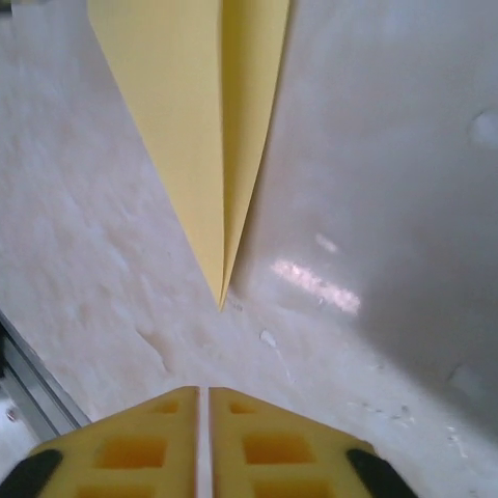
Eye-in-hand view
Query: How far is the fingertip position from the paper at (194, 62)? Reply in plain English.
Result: The gap from the gripper tips to the paper at (194, 62) is around 10.5 cm.
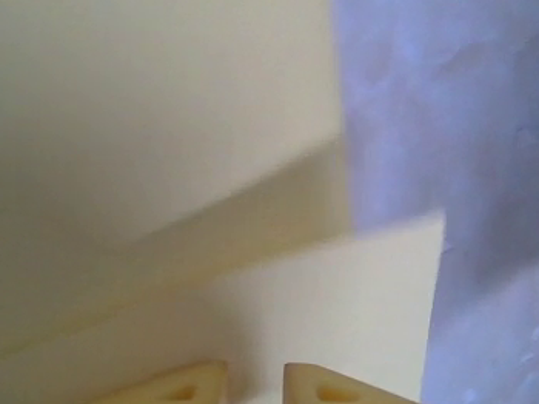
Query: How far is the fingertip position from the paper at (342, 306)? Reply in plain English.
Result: The gap from the gripper tips to the paper at (342, 306) is around 4.0 cm.
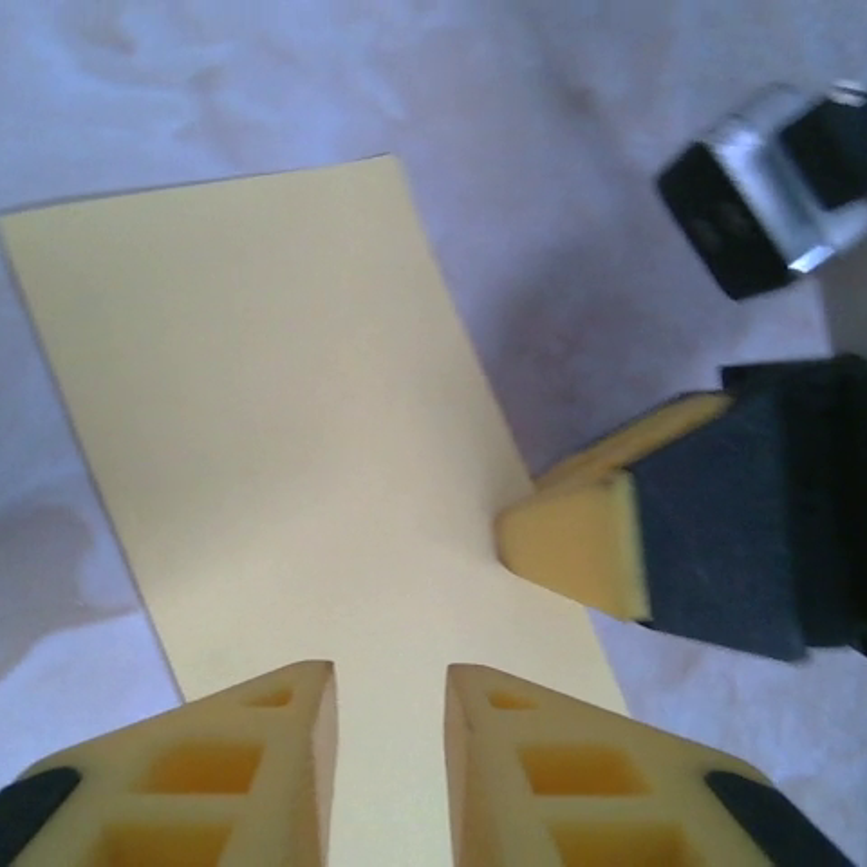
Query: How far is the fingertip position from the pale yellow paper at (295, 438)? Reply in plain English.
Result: The gap from the gripper tips to the pale yellow paper at (295, 438) is around 7.7 cm.
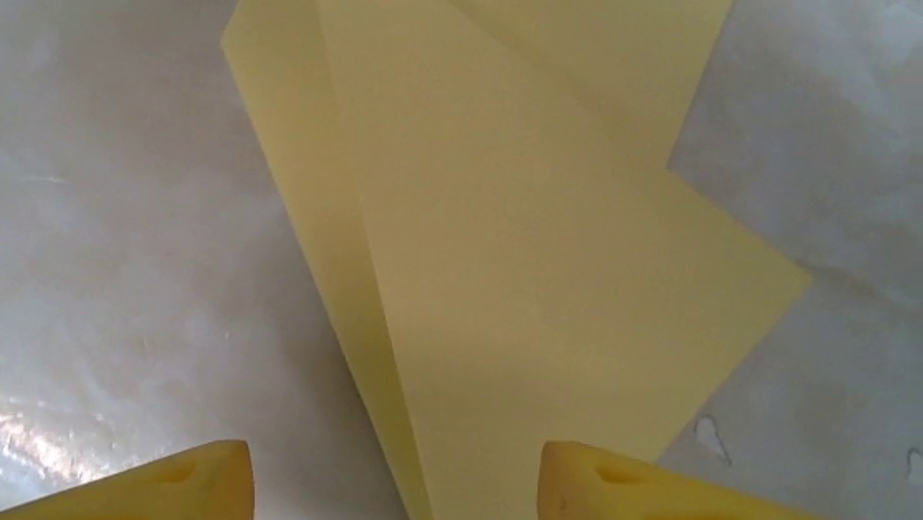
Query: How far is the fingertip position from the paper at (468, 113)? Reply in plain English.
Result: The gap from the gripper tips to the paper at (468, 113) is around 7.8 cm.
